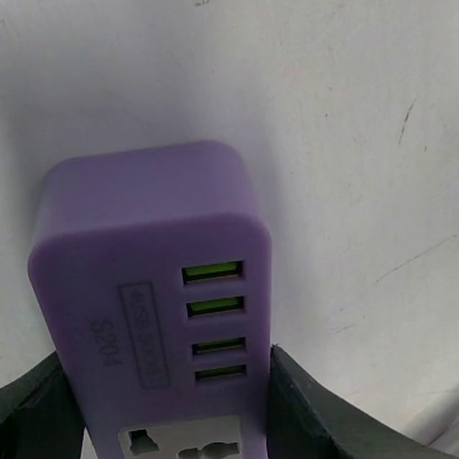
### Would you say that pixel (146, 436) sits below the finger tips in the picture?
Yes

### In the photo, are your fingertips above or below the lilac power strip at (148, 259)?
Below

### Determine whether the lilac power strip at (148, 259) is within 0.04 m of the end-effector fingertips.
No

